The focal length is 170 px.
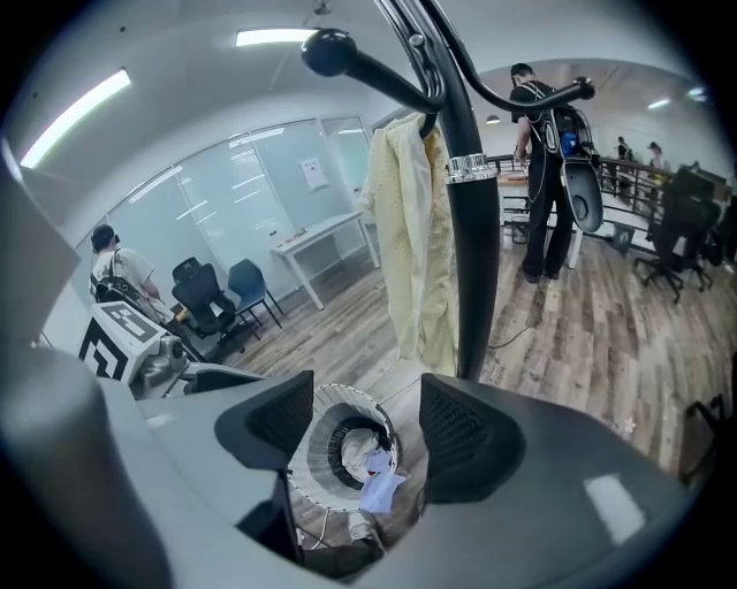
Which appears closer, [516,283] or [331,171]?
[516,283]

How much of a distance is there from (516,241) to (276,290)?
3183 millimetres

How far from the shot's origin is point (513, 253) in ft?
4.812

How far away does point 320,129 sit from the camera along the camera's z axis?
2.069 meters

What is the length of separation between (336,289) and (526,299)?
6.230ft

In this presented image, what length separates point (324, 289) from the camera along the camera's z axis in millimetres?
2233

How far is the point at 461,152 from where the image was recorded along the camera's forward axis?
11.8 cm

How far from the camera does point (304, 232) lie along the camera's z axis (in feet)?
6.295

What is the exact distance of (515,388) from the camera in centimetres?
63.5

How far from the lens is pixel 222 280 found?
187.7 centimetres

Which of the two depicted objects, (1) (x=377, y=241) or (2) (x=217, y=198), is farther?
(1) (x=377, y=241)

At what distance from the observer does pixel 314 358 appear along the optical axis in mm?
1291

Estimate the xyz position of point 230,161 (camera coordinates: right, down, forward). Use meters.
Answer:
(-1.718, -1.602, 1.547)

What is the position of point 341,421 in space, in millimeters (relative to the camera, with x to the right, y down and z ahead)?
(-125, 642, 713)

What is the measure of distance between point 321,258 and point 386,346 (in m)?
1.933

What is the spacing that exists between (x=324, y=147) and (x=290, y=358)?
2.910 m

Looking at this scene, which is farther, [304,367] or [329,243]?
[329,243]
